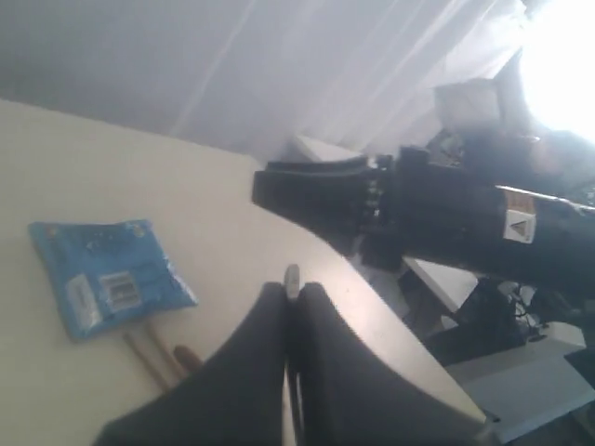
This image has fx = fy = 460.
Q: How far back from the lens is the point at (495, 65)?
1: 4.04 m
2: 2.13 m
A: 2: 2.13 m
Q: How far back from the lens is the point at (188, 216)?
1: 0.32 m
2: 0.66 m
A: 2: 0.66 m
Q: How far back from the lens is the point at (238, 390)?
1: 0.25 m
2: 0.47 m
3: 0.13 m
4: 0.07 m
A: 4: 0.07 m
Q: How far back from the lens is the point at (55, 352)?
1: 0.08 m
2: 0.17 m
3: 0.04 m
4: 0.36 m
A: 4: 0.36 m
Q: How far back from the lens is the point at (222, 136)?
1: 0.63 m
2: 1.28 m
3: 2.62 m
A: 2: 1.28 m
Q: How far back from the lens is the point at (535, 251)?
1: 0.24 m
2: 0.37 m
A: 1: 0.24 m
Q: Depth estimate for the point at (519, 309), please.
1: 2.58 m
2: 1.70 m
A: 2: 1.70 m
